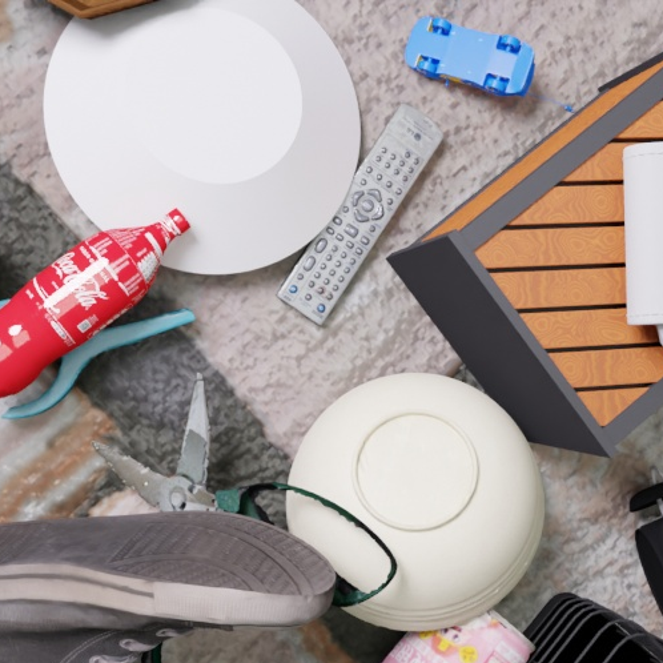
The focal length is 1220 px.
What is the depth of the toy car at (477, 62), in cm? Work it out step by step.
Endpoints: (407, 39), (534, 75)
Real size ≈ 7.8 cm
Apparent size = √((534 - 407)² + (75 - 39)²) = 132 px
Depth = focal length · real size / apparent size = 1220 · 7.8 / 132 = 72.1 cm
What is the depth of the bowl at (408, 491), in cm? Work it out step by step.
Endpoints: (284, 501), (545, 501)
Real size ≈ 14.4 cm
Apparent size = 545 - 284 = 261 px
Depth = focal length · real size / apparent size = 1220 · 14.4 / 261 = 67.3 cm
